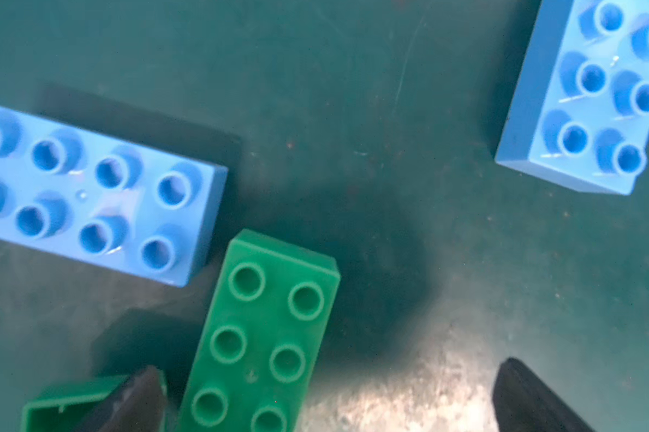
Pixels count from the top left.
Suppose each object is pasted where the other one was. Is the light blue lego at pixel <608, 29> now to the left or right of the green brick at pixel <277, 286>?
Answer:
Left
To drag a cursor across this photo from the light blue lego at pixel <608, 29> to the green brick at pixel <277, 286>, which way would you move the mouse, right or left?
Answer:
Left
